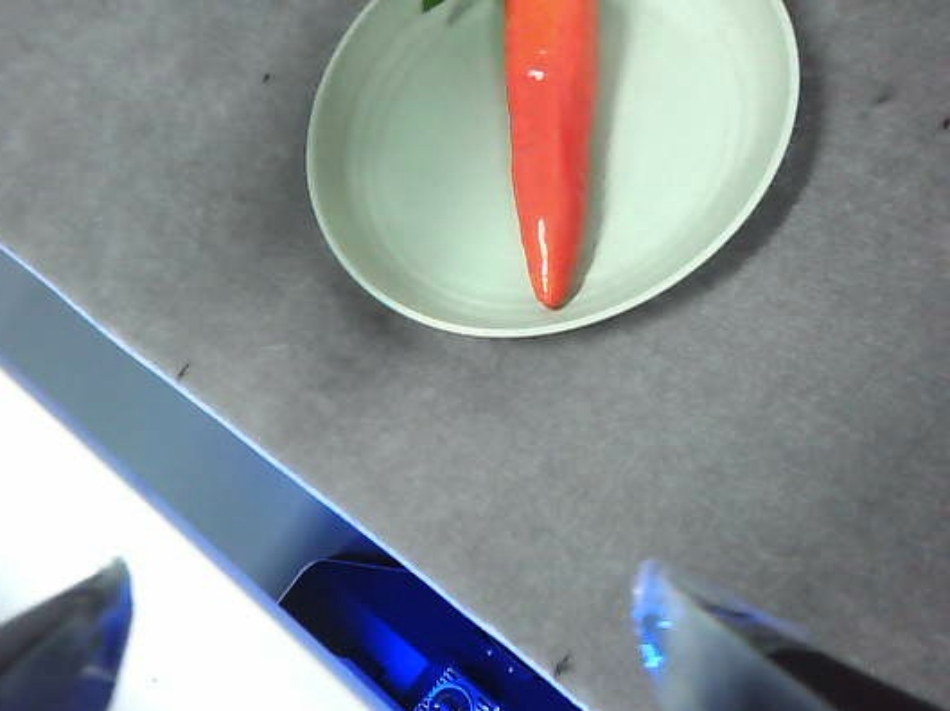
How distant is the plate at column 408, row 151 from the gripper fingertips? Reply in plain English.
From the fingertips, the distance to the plate comes to 28.6 cm.
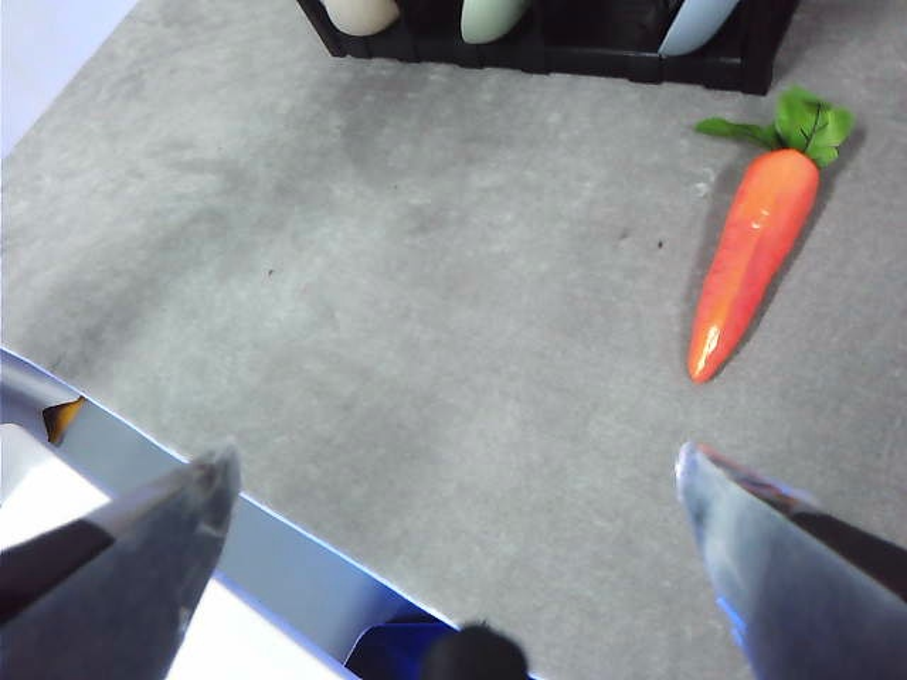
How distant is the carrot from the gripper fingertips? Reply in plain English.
From the fingertips, the distance to the carrot comes to 29.2 cm.
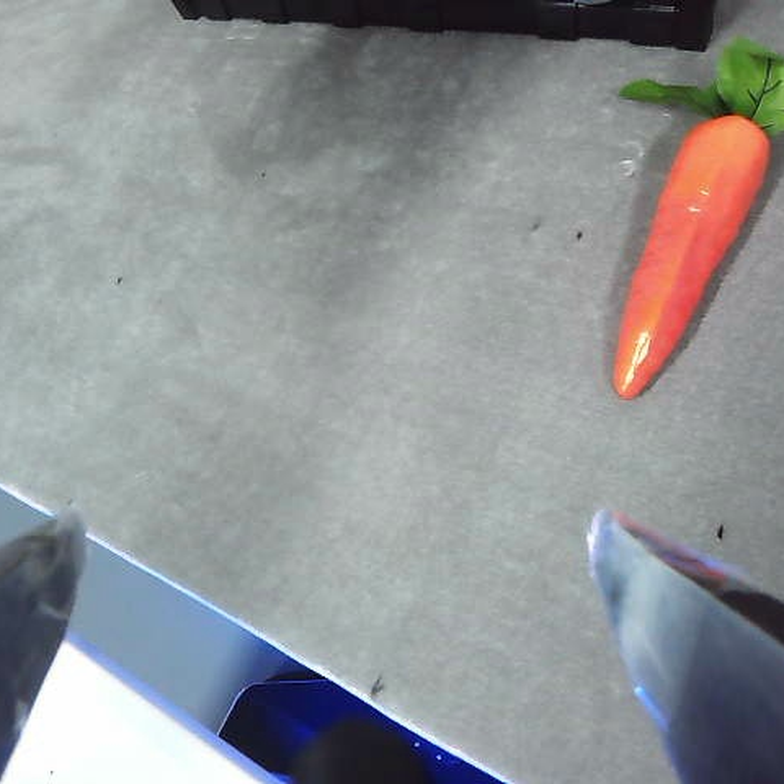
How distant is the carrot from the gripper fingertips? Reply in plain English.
From the fingertips, the distance to the carrot comes to 29.0 cm.
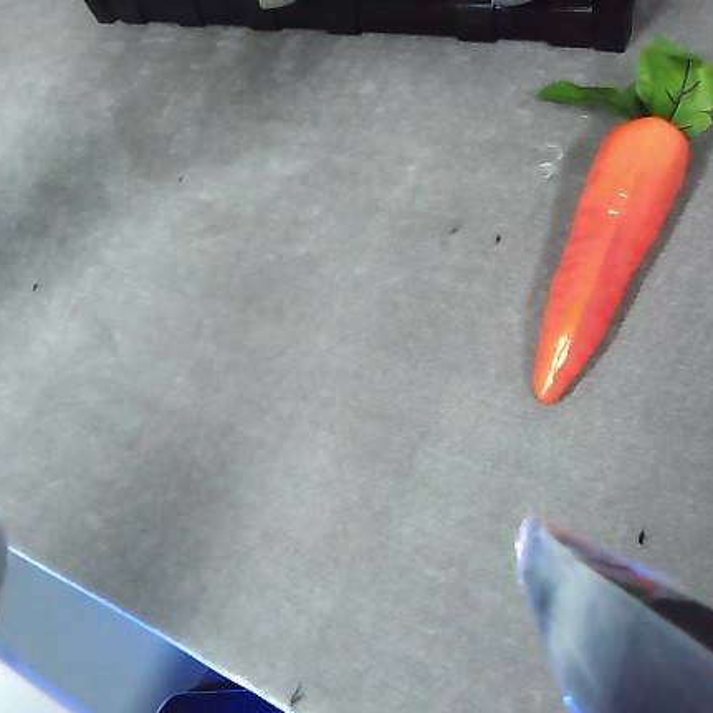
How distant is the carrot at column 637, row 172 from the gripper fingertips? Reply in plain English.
From the fingertips, the distance to the carrot at column 637, row 172 comes to 28.9 cm.
